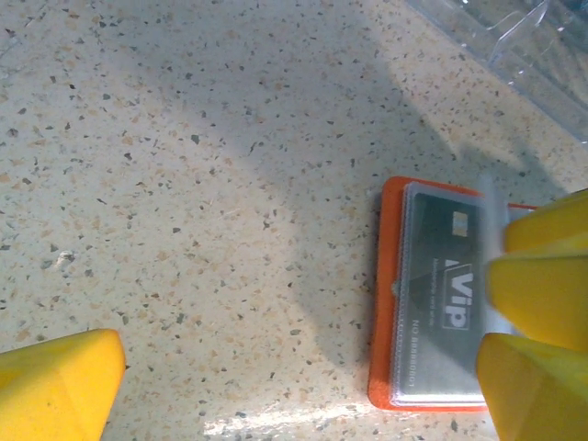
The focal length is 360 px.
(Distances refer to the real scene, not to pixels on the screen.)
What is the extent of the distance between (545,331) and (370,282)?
8.2 cm

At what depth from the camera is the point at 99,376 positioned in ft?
0.27

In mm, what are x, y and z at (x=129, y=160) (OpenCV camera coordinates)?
(-67, -24, 145)

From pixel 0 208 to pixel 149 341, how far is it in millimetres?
73

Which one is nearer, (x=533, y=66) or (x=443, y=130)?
(x=443, y=130)

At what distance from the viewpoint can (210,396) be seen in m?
0.14

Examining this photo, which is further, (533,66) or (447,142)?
(533,66)

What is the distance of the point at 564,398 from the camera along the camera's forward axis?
65 millimetres

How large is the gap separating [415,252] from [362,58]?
102 mm

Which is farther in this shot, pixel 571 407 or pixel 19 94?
pixel 19 94

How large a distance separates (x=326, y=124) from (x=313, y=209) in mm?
42

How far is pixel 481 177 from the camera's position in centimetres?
19.2

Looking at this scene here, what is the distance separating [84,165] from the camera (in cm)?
14.0

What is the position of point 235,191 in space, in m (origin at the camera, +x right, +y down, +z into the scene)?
(-0.025, -0.012, 0.155)

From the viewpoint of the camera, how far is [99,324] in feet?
0.44

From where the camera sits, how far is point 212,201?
5.96 inches

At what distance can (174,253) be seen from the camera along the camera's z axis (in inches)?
5.67

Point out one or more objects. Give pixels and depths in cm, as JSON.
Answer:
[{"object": "card holder", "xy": [386, 303], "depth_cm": 15.9}]
